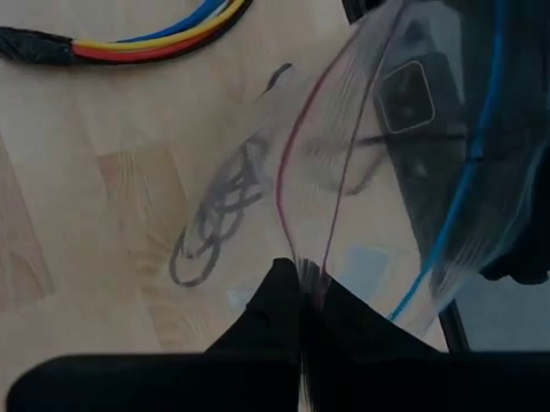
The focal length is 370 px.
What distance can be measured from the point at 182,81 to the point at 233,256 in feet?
0.385

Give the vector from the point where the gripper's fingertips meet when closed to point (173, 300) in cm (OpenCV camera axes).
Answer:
(-7.0, 3.8, 11.5)

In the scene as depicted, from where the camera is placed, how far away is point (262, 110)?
0.839 feet

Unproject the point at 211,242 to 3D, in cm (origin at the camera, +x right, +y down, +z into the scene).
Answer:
(-4.1, 2.3, 23.6)

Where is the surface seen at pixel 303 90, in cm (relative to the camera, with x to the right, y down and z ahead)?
(2.0, -8.2, 26.7)

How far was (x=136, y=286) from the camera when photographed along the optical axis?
0.714 ft

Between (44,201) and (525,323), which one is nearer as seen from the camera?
(44,201)

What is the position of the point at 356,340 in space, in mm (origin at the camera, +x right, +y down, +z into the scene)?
(14, 22, 62)

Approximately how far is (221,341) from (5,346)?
0.194 meters

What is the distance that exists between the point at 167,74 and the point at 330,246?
0.158m

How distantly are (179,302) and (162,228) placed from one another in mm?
47

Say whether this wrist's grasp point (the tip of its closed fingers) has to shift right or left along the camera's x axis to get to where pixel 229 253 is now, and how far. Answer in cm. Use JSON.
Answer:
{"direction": "left", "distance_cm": 3.7}

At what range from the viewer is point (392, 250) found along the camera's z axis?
0.284 meters

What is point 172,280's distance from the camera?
226 mm

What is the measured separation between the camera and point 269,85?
0.259 metres

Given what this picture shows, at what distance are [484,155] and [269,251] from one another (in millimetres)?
201

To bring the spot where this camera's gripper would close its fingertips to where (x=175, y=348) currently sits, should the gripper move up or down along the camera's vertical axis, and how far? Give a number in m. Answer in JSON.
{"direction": "down", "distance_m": 0.067}

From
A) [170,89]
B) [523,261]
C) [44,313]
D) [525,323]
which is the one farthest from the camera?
[525,323]

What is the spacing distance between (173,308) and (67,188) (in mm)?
94

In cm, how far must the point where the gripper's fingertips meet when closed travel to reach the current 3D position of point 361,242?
17.4

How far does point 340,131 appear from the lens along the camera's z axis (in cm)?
27.0

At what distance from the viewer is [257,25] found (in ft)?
0.850

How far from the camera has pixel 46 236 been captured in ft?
0.663

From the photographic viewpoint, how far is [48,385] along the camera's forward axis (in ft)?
0.114

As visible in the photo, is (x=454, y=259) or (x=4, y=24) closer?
(x=4, y=24)

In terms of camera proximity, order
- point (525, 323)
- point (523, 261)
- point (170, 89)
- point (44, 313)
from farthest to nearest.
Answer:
point (525, 323)
point (523, 261)
point (170, 89)
point (44, 313)

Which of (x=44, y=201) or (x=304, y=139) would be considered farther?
(x=304, y=139)
